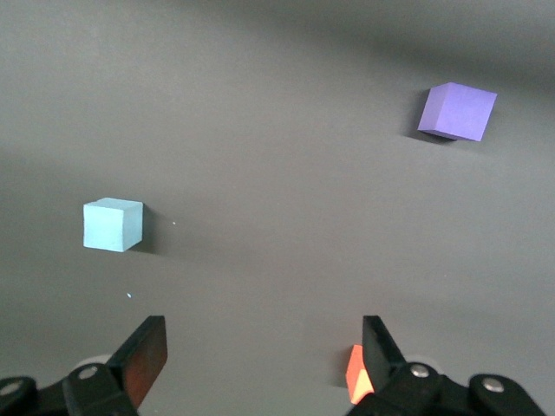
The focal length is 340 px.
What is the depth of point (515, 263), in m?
0.517
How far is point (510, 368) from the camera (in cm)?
55.6
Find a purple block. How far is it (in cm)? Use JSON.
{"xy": [457, 110], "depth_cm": 41.7}
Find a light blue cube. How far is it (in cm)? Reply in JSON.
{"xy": [113, 220], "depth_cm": 46.7}
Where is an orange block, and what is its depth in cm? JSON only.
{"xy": [359, 385], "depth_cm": 50.4}
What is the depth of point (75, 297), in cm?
56.2
